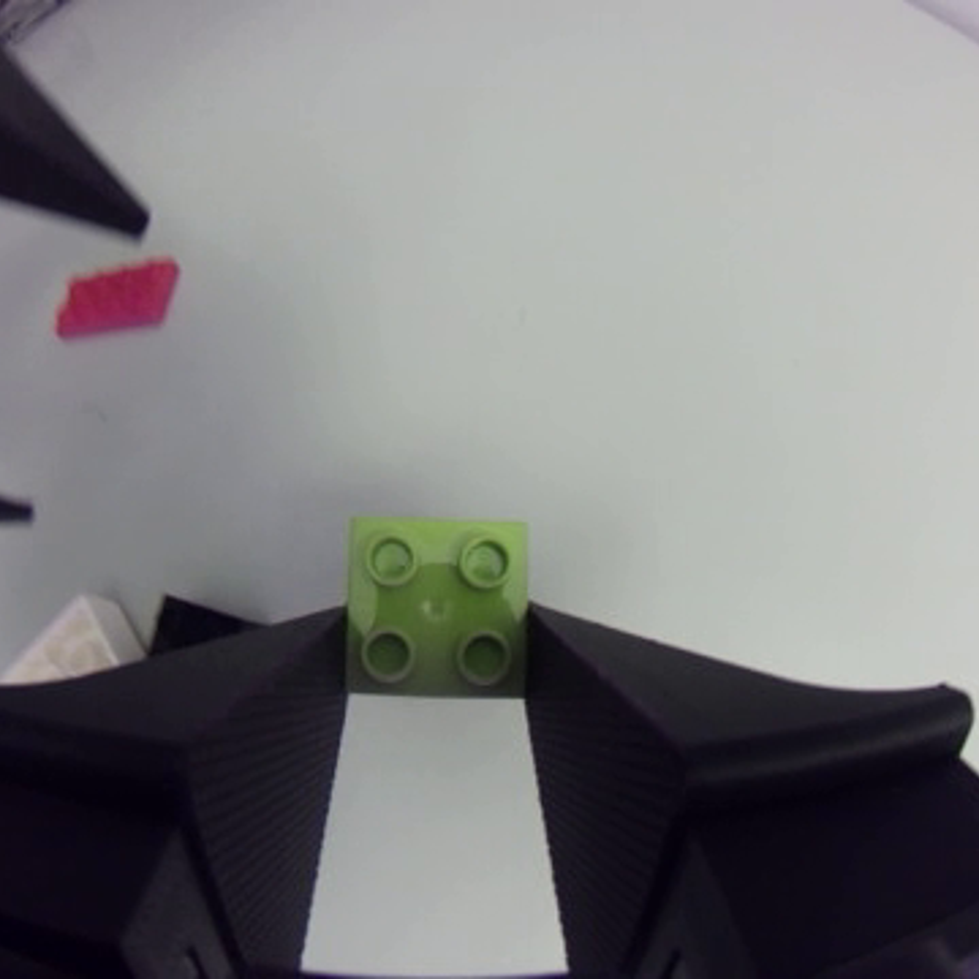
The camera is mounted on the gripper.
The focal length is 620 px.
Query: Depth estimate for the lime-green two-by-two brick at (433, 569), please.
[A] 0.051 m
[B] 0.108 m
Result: [B] 0.108 m
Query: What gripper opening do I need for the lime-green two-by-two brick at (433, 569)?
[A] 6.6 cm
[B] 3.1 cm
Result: [B] 3.1 cm
